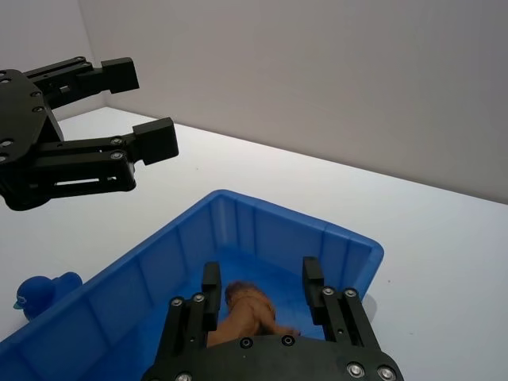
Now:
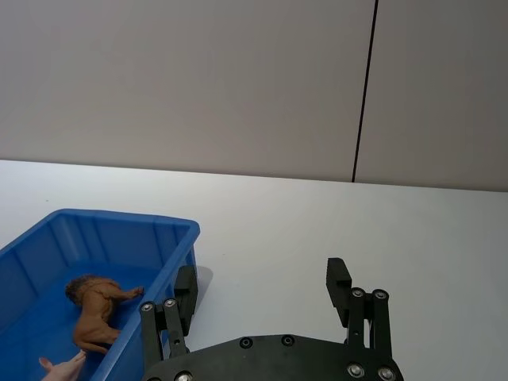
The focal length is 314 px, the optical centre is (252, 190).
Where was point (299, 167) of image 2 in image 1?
[493, 187]
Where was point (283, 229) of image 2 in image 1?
[472, 270]
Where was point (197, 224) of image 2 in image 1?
[381, 248]
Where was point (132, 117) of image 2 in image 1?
[294, 93]
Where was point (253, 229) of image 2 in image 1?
[428, 258]
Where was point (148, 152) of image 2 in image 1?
[300, 134]
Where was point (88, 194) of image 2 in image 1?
[235, 170]
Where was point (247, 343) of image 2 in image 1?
on the gripper
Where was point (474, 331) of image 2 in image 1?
out of view
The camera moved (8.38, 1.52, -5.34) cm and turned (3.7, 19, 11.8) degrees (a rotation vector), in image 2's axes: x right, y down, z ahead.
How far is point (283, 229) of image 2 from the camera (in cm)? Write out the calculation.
Match in image 1: (472, 270)
Lens distortion: small
With the camera's turn undone = (472, 270) rotated by (-3.7, -19, -11.8) degrees = (356, 247)
Shift in x = 356 - 283 = 73 px
Pixels from centre = 356 - 252 = 104 px
Depth = (focal length * move right - pixels from centre * move ahead) / shift = (314 * 8.38 - 104 * (-5.34)) / 73 = (2631.32 - (-555.36)) / 73 = 3186.68 / 73 = 43.7 cm
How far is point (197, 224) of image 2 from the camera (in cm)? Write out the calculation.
Match in image 1: (381, 248)
Lens distortion: small
With the camera's turn undone = (381, 248) rotated by (-3.7, -19, -11.8) degrees = (282, 248)
Shift in x = 282 - 197 = 85 px
Pixels from centre = 282 - 252 = 30 px
Depth = (focal length * move right - pixels from centre * move ahead) / shift = (314 * 8.38 - 30 * (-5.34)) / 85 = (2631.32 - (-160.2)) / 85 = 2791.52 / 85 = 32.8 cm
